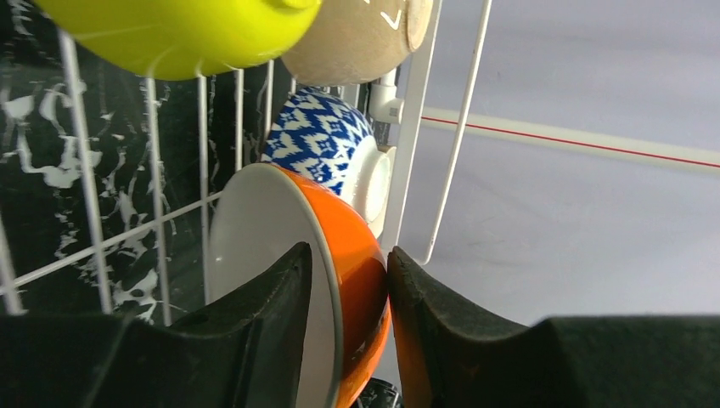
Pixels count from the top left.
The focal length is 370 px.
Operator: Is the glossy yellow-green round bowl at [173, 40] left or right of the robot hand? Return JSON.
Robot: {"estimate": "left"}
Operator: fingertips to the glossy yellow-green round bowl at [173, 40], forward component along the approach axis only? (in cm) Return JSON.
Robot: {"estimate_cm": 2.1}
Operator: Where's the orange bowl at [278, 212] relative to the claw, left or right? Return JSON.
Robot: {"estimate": "left"}
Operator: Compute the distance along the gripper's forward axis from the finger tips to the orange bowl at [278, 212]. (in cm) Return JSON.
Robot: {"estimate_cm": 2.4}
